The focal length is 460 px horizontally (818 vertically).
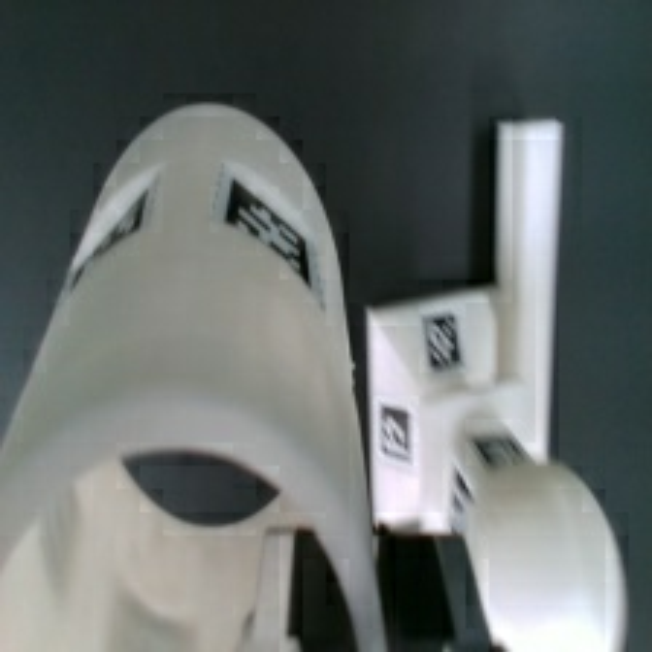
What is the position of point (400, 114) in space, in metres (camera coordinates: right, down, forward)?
(0.042, -0.070, 0.279)

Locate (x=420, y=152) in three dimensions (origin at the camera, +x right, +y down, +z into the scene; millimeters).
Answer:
(55, -58, 284)

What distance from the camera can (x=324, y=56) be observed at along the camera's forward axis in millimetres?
267

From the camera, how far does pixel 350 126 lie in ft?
0.902

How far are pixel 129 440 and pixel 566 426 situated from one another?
0.333m

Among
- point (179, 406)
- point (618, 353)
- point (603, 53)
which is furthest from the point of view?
point (618, 353)

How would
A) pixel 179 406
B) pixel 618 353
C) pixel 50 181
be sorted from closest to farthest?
1. pixel 179 406
2. pixel 50 181
3. pixel 618 353

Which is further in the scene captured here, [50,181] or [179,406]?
[50,181]

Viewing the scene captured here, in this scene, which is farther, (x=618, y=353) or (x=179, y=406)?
(x=618, y=353)

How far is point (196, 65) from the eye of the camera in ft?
0.844

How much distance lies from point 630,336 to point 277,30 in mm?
269

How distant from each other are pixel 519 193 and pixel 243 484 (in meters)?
0.198

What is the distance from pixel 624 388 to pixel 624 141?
0.326 ft

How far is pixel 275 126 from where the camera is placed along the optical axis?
0.268 meters

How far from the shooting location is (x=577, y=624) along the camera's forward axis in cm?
17.1

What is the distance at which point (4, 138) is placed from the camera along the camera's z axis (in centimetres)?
24.8

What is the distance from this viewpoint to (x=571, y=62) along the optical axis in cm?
29.1

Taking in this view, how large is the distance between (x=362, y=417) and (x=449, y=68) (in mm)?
134

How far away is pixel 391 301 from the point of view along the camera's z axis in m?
0.295

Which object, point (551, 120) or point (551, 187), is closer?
point (551, 187)

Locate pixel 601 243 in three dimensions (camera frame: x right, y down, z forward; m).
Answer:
(0.183, -0.030, 0.312)

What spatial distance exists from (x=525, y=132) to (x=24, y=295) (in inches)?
11.40

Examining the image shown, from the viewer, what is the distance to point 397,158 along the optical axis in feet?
0.926
